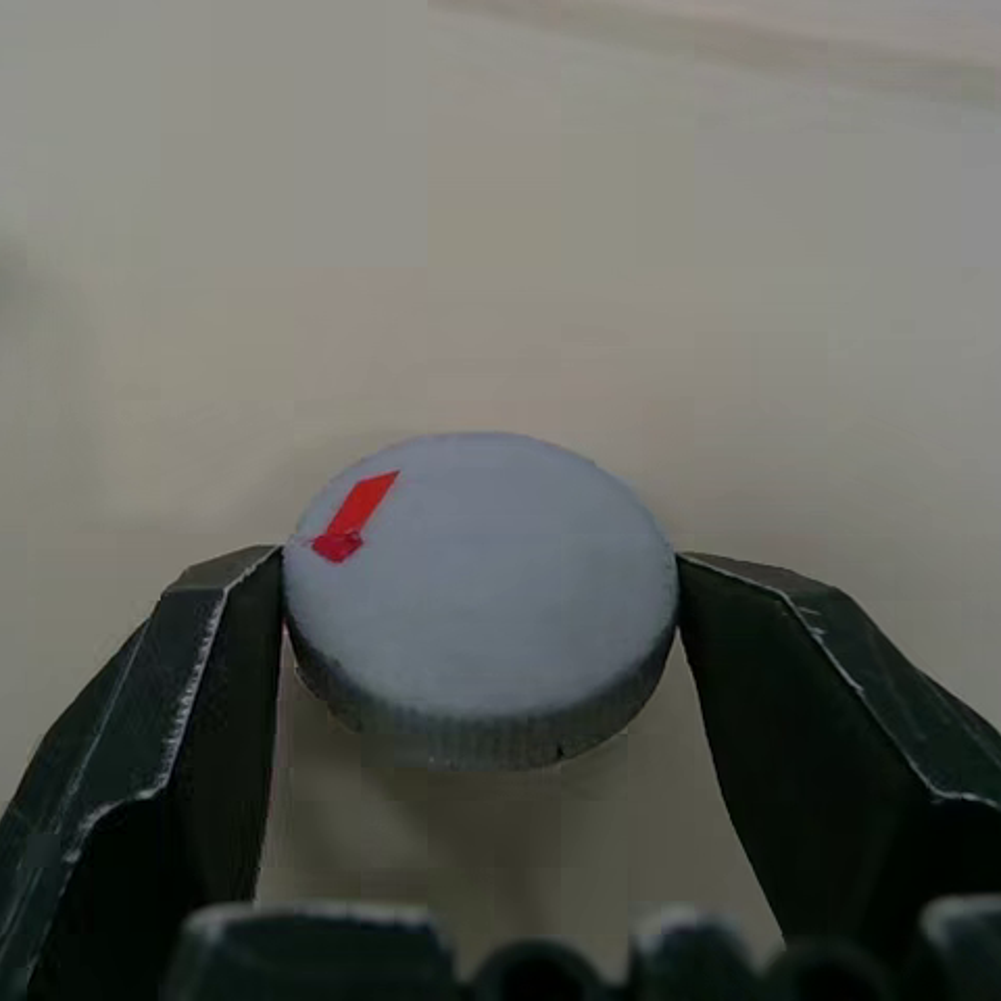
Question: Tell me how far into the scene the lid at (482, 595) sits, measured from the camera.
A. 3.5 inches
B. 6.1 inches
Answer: A. 3.5 inches

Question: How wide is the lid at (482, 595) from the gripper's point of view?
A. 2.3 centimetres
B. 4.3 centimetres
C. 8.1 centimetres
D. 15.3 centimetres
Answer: B. 4.3 centimetres

